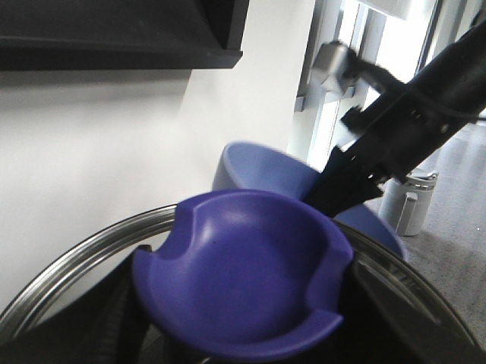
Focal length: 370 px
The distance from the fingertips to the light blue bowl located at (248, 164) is 8 inches.
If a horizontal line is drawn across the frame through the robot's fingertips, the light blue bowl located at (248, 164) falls above it.
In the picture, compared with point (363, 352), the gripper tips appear higher.
